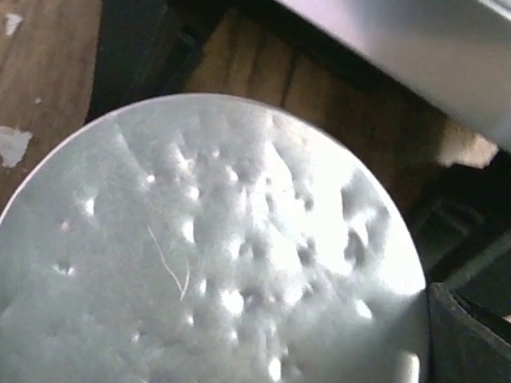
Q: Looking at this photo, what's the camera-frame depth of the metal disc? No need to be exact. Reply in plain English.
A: The depth of the metal disc is 9 cm.
